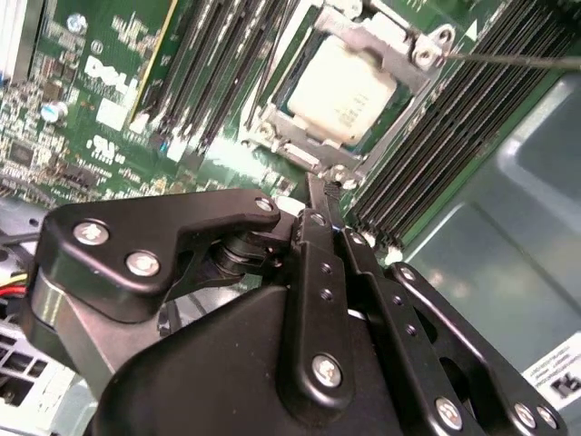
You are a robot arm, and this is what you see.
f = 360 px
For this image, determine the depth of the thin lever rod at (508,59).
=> approx. 130 mm
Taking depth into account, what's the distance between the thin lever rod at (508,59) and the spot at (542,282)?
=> approx. 87 mm
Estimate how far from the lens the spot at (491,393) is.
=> approx. 86 mm
